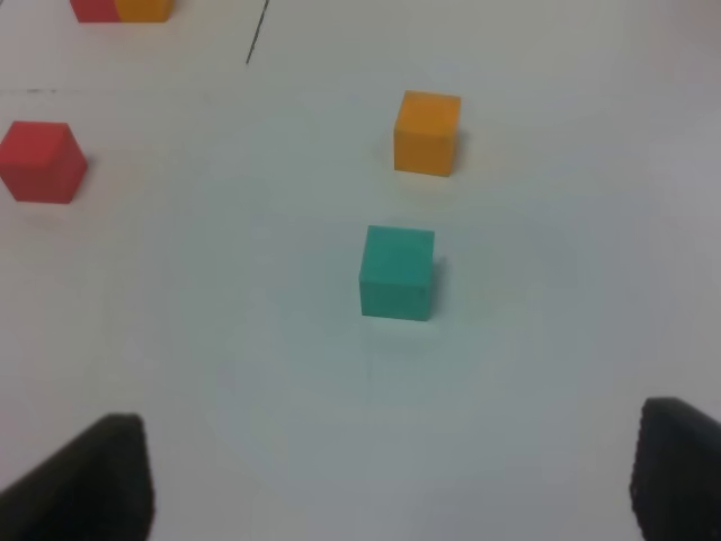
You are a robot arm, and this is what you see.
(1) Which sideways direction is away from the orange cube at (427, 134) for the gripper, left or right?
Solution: Left.
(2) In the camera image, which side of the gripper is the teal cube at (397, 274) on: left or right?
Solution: Right.
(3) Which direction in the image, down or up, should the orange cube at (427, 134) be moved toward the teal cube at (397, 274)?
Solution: Down.
